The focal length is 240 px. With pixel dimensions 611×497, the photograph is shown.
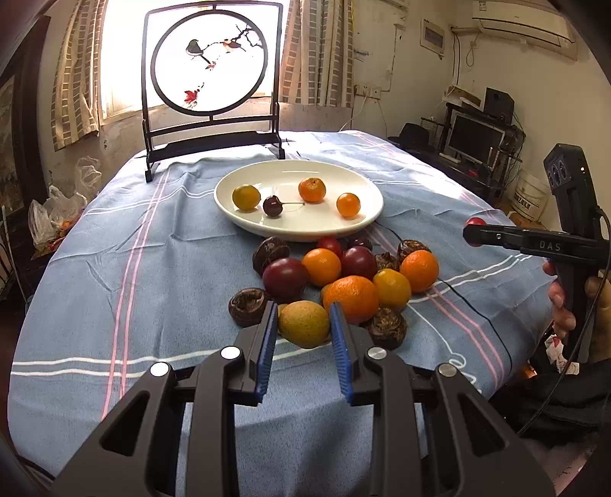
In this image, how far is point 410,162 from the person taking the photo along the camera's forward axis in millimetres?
609

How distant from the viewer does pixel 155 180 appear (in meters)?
0.438

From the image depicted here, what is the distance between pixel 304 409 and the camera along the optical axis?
124 mm

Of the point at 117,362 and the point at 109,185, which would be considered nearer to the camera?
the point at 117,362

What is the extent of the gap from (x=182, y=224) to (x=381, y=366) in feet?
1.030

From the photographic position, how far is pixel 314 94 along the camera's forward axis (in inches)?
39.17

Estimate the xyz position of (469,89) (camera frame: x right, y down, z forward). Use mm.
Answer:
(1227, -1193, 1085)

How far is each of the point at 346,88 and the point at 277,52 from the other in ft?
2.410

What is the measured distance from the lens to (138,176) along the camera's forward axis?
17.85 inches

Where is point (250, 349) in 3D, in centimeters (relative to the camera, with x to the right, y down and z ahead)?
(-1.9, 3.6, 8.0)

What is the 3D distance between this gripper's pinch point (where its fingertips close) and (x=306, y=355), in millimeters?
66

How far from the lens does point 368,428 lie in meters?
0.114

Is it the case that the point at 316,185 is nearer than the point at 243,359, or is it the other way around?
the point at 243,359

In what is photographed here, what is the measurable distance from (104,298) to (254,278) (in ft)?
0.589

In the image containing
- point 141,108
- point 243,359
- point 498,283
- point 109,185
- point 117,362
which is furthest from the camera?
point 141,108

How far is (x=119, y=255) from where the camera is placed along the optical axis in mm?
243

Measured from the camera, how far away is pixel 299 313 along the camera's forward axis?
4.42 inches

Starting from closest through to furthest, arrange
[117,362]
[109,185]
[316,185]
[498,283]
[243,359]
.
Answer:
[243,359] < [117,362] < [498,283] < [316,185] < [109,185]

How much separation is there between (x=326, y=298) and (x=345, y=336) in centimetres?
8.9

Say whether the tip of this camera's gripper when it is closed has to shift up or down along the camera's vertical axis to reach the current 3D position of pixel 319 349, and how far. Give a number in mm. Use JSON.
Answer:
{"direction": "down", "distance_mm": 46}

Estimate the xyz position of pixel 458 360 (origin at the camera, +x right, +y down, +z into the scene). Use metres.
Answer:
(0.134, 0.094, 0.154)

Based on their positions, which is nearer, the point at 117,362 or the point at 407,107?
the point at 117,362

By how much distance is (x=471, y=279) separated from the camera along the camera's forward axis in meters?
0.246

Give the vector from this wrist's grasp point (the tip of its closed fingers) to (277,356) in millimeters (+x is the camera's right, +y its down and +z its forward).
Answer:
(-20, 50, 43)

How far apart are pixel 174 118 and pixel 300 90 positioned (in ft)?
2.217

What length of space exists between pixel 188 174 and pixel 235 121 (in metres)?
0.210

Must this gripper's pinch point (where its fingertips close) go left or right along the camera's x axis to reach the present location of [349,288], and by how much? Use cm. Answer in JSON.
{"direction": "right", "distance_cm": 3.4}
